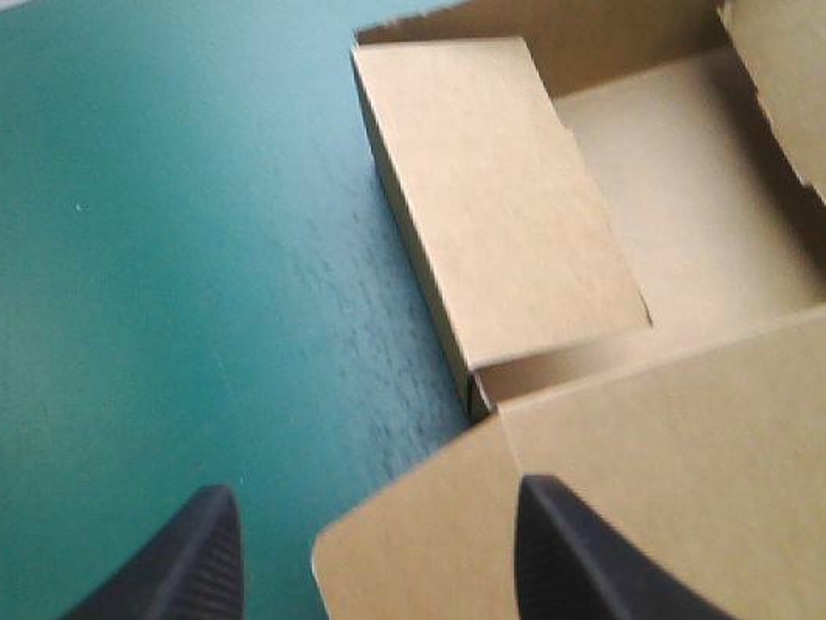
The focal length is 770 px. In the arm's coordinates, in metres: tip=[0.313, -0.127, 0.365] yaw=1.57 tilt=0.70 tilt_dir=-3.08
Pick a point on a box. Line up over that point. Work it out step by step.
Box: pixel (660, 208)
Going straight down, the gripper lands at: (409, 584)
Error right in the picture ≈ 0.154 m
Error up in the picture ≈ 0.203 m
Picture right, in the arm's axes = (cos(yaw), sin(yaw)) = (cos(1.57), sin(1.57)) = (0.001, 1.000)
Picture up, in the arm's axes = (-sin(yaw), cos(yaw)) = (-1.000, 0.001)
Move = error right × picture right + error up × picture up = 0.154 × (0.001, 1.000) + 0.203 × (-1.000, 0.001) = (-0.203, 0.154) m
New position = tip + move = (0.313, -0.127) + (-0.203, 0.154) = (0.110, 0.027) m
Length of the move = √((-0.203)² + 0.154²) = 0.255 m
Lined up before the move (within 0.02 m)? 0.255 ≥ 0.02, so no
